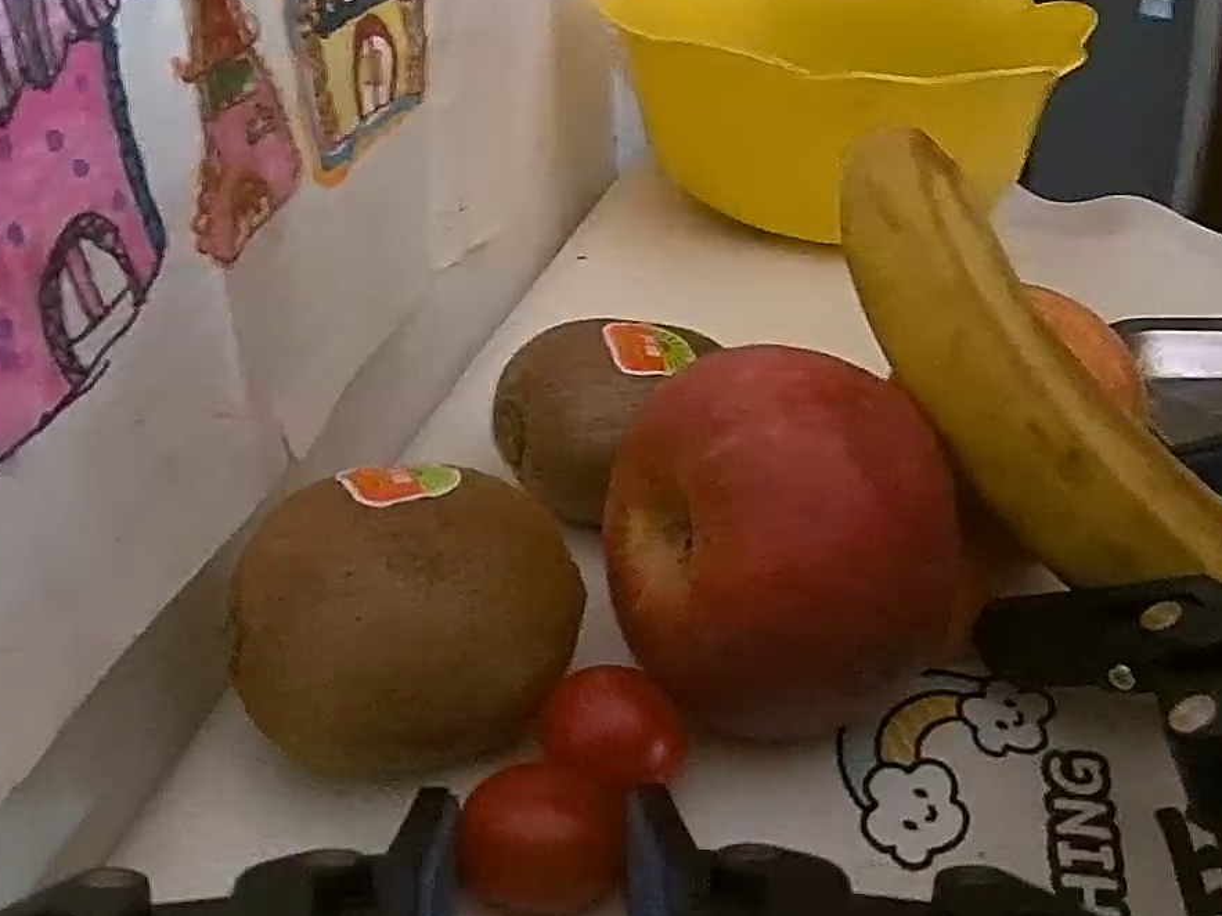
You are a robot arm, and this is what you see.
Using the usual image convention with the origin at the top-left corner, which has a smaller row index: the kiwi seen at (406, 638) or the small cherry tomato seen at (544, 830)?
Answer: The kiwi.
In standard pixel coordinates, does the red apple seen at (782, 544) have a smaller x-coordinate than the kiwi?
Answer: No.
Suppose an object were set at the exact midpoint of the small cherry tomato seen at (544, 830) and the red apple. Would it show up left of the small cherry tomato seen at (544, 830) in the image?
Answer: No.
In which direction, left or right, would the kiwi travel across the frame if it were brought toward the middle?
Answer: Right.
